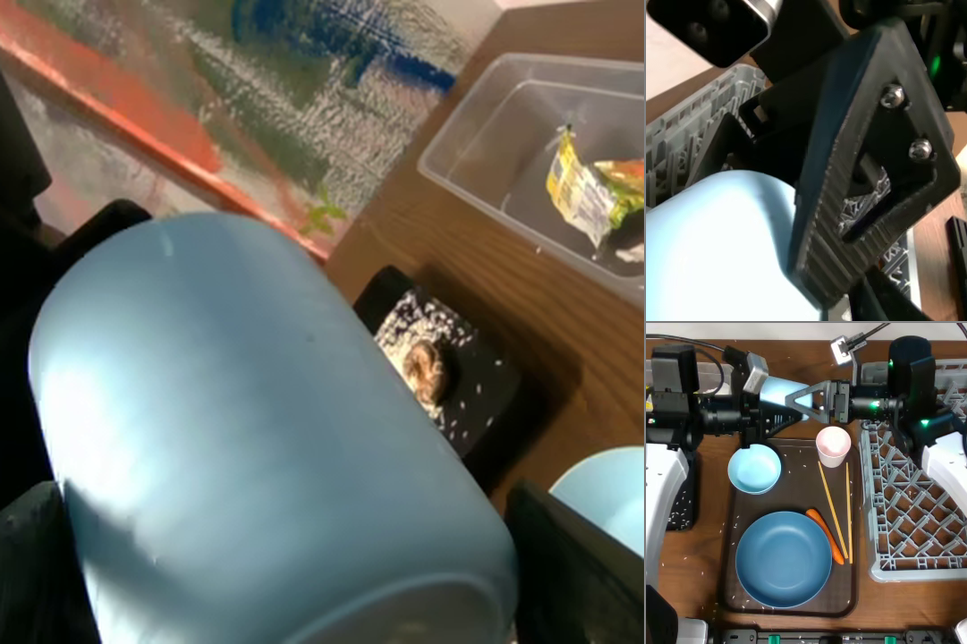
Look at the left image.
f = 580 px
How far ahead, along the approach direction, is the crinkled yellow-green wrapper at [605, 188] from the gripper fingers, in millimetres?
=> ~358 millimetres
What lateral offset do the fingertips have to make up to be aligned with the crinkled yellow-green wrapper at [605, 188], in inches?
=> right by 9.0 inches
